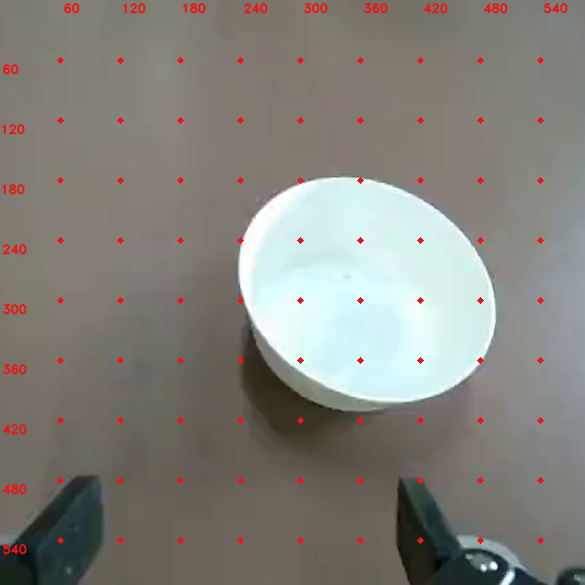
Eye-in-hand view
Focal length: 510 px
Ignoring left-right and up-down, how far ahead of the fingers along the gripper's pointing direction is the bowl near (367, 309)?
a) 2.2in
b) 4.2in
b
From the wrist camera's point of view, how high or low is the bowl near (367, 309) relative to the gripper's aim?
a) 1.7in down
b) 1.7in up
b
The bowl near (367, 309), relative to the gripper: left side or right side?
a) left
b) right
b
